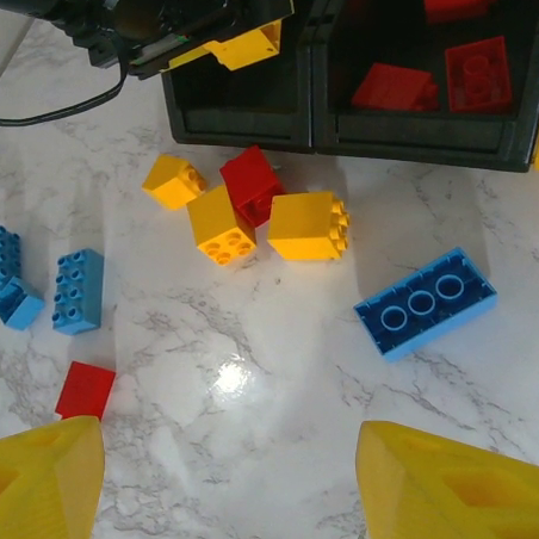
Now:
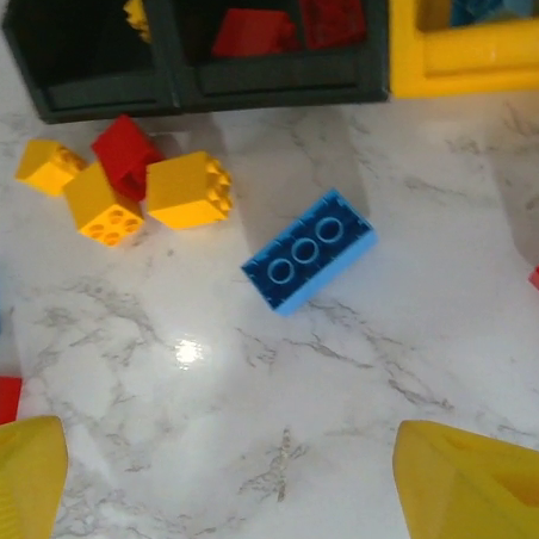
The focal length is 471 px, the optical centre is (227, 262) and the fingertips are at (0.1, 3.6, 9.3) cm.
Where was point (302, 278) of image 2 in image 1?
[416, 329]
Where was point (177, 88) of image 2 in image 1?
[313, 130]
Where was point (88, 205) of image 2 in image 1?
[210, 224]
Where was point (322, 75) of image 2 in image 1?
[463, 138]
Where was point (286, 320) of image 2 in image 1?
[389, 366]
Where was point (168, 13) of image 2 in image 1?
[322, 61]
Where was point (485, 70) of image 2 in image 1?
out of view
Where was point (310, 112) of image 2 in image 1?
[439, 170]
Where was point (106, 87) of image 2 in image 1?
[243, 119]
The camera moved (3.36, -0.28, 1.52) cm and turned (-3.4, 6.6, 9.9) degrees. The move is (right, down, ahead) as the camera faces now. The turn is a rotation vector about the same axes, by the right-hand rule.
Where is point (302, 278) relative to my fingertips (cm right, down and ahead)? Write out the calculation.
Same point in image 1: (416, 329)
Lens distortion: small
With the camera's turn undone = (416, 329) rotated by (3.4, -6.6, -9.9) degrees = (361, 271)
Parallax in x = 361 - 302 = 59 px
Pixels from centre = 361 - 227 = 134 px
Depth = (focal length * move right - pixels from centre * move ahead) / parallax = (471 * 3.36 - 134 * 1.52) / 59 = (1582.56 - 203.68) / 59 = 1378.88 / 59 = 23.4 cm
Right of the camera = (x - centre x) * depth / focal length = (302 - 227) * 23.4 / 471 = 3.7 cm
Down from the camera = (y - centre y) * depth / focal length = (278 - 262) * 23.4 / 471 = 0.8 cm
From the fingertips = (right, down, depth) - fingertips = (3.7, 0.8, 23.4) - (0.1, 3.6, 9.3) = (3.6, -2.8, 14.1) cm
If I closed now, would that point be between the fingertips? no
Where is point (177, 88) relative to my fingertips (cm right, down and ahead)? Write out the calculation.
Same point in image 1: (313, 130)
Lens distortion: small
With the camera's turn undone = (313, 130) rotated by (3.4, -6.6, -9.9) degrees = (233, 93)
Parallax in x = 233 - 177 = 56 px
Pixels from centre = 233 - 227 = 6 px
Depth = (focal length * move right - pixels from centre * move ahead) / parallax = (471 * 3.36 - 6 * 1.52) / 56 = (1582.56 - 9.12) / 56 = 1573.44 / 56 = 28.1 cm
Right of the camera = (x - centre x) * depth / focal length = (177 - 227) * 28.1 / 471 = -3.0 cm
Down from the camera = (y - centre y) * depth / focal length = (88 - 262) * 28.1 / 471 = -10.4 cm
From the fingertips = (right, down, depth) - fingertips = (-3.0, -10.4, 28.1) - (0.1, 3.6, 9.3) = (-3.1, -14.0, 18.8) cm
If I closed now, would that point be between the fingertips? no
